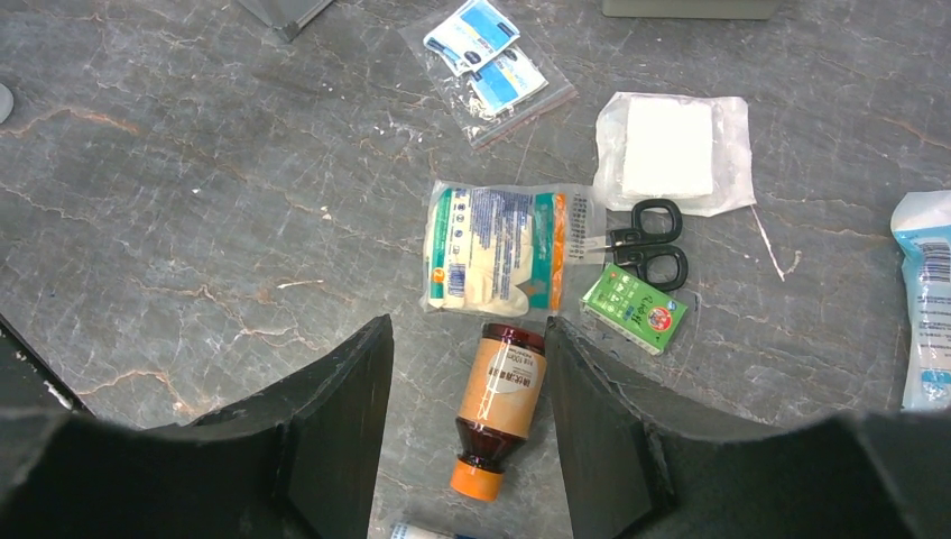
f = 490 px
Along the gripper's axis, how far is the orange-brown bottle ahead of the jaws in centimeters? A rough figure will do. Tell me briefly.
Around 4 cm to go.

Along the gripper's pointing direction, how far is the fingertip plane from the white packet at column 731, row 156 in centimeters? A rough figure will do. Tell me briefly.
Still 20 cm.

